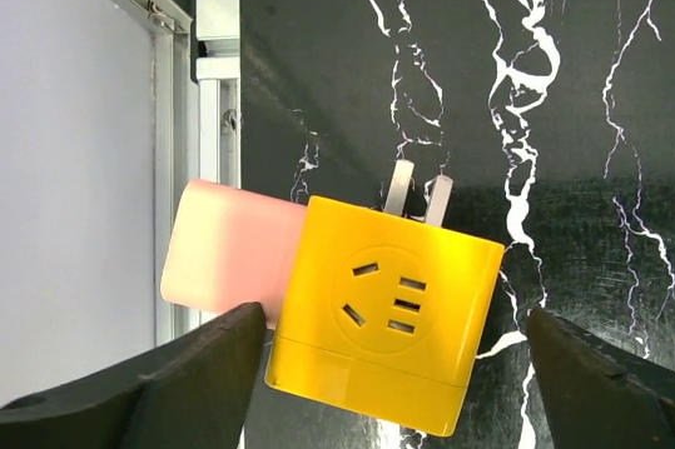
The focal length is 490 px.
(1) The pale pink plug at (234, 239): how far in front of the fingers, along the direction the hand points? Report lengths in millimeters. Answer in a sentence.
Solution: Counting only the direction the gripper points, the pale pink plug at (234, 239) is ahead of the jaw tips by 22 mm.
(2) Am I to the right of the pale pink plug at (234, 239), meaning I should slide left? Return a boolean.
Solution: True
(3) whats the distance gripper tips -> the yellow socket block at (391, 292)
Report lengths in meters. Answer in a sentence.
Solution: The gap from the gripper tips to the yellow socket block at (391, 292) is around 0.012 m.
